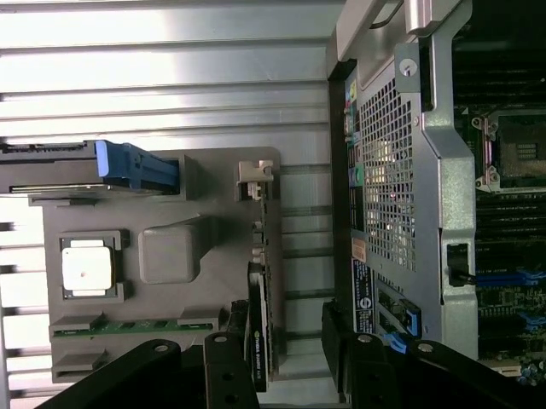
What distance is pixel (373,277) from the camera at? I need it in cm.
30.4 cm
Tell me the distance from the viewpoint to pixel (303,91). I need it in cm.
31.5 cm
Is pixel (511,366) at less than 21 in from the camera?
yes
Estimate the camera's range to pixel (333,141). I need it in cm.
29.9 cm
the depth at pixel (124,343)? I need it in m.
0.309 m
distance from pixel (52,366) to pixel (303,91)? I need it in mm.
333 mm
